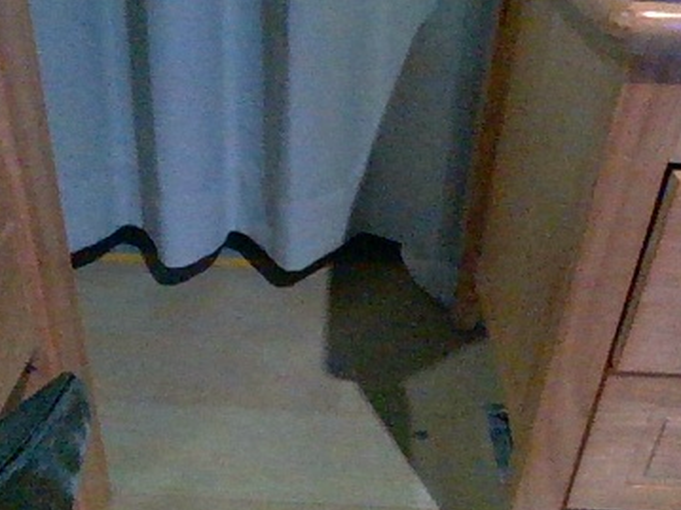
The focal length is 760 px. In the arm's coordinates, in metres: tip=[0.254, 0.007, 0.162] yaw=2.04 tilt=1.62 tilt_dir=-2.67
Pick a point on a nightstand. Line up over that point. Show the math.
Nightstand: at (604, 145)
Where the gripper would land: below the picture
Gap right in the picture ≈ 0.152 m
Gap up in the picture ≈ 0.314 m
Picture right, in the arm's axes = (cos(yaw), sin(yaw)) = (cos(2.04), sin(2.04)) = (-0.452, 0.892)
Picture up, in the arm's axes = (-sin(yaw), cos(yaw)) = (-0.892, -0.452)
Move = gap right * picture right + gap up * picture up = 0.152 * (-0.452, 0.892) + 0.314 * (-0.892, -0.452) = (-0.349, -0.006) m
New position = tip + move = (0.254, 0.007) + (-0.349, -0.006) = (-0.095, 0.001) m
Distance to move = sqrt((-0.349)^2 + (-0.006)^2) = 0.349 m
Already lined up (within 0.02 m)? 0.349 >= 0.02, so no
